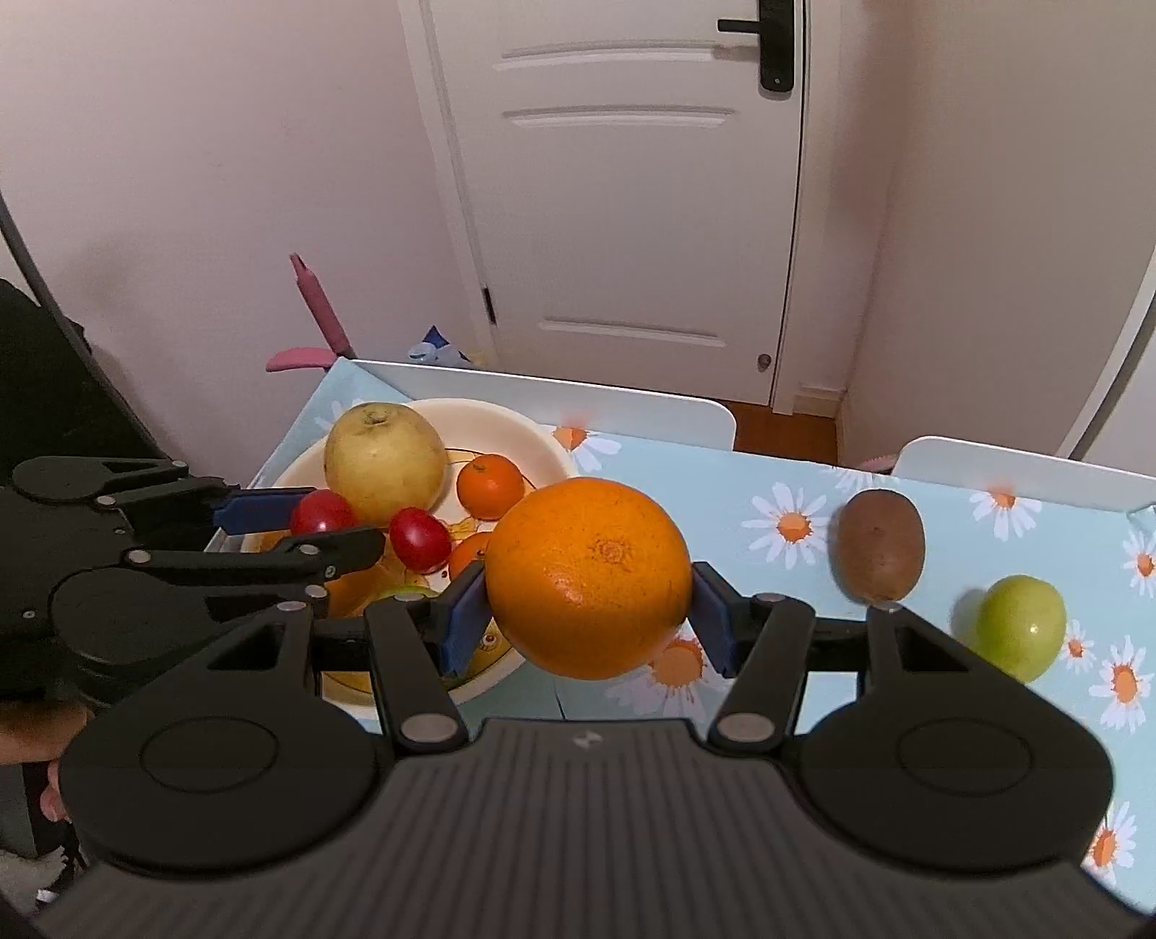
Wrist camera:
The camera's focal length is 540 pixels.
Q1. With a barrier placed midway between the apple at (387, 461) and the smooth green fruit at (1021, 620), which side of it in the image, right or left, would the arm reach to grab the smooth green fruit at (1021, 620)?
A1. right

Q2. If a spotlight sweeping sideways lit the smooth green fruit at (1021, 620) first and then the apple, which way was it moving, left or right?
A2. left

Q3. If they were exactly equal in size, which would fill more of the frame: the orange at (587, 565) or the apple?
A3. the orange

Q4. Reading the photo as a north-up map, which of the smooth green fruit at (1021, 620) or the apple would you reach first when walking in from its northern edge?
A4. the apple

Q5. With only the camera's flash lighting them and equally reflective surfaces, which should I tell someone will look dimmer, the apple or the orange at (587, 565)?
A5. the apple

